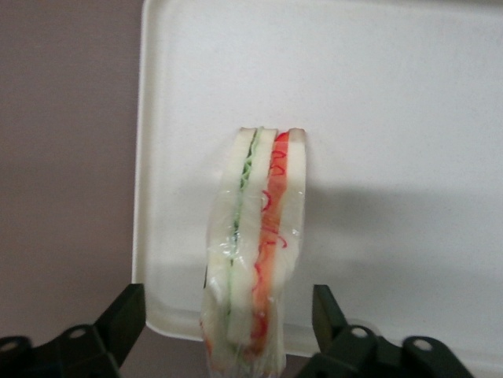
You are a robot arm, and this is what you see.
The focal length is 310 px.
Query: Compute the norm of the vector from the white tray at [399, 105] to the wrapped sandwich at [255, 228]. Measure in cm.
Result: 13.4 cm
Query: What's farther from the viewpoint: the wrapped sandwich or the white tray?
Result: the white tray
